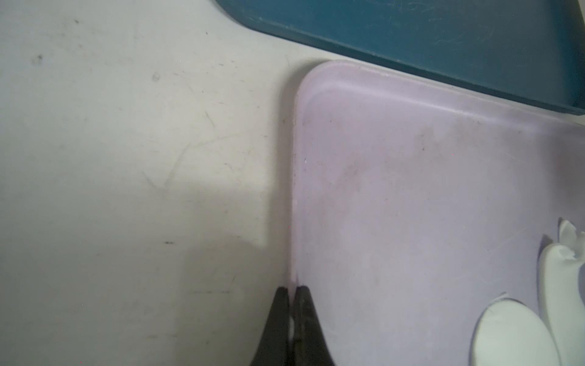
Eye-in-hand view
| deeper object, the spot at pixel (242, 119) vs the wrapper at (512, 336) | the wrapper at (512, 336) |
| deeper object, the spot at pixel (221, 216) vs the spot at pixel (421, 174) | the spot at pixel (421, 174) |
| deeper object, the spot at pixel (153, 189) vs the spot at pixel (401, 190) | the spot at pixel (401, 190) |
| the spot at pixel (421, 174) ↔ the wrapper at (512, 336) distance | 0.11 m |
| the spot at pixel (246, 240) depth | 0.10 m |
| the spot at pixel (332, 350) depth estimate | 0.10 m |
